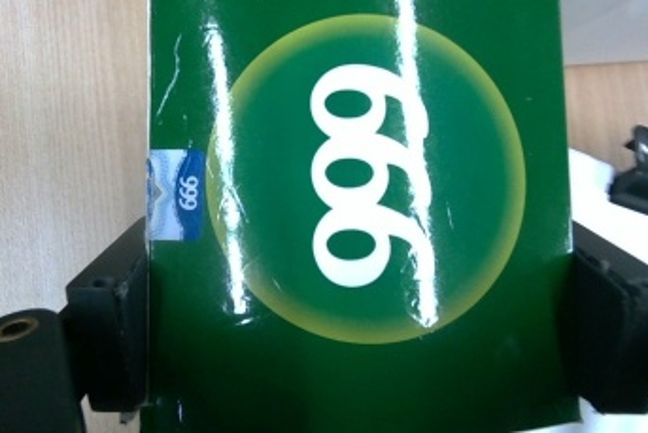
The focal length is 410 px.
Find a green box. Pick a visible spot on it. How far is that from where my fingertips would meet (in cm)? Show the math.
Where the fingertips would meet: at (349, 229), depth ≈ 11.2 cm
Green box: at (359, 208), depth ≈ 7.6 cm
Ahead = object depth - fingertip depth = 7.6 - 11.2 = -3.6 cm
Right of the fingertips ≈ -0.1 cm
Down from the fingertips ≈ -0.6 cm
Distance = sqrt(ahead^2 + right^2 + down^2) = sqrt((-3.6)^2 + (-0.1)^2 + (-0.6)^2) = 3.7 cm
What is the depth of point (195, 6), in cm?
7.5
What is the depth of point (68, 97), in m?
0.172
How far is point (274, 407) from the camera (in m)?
0.075
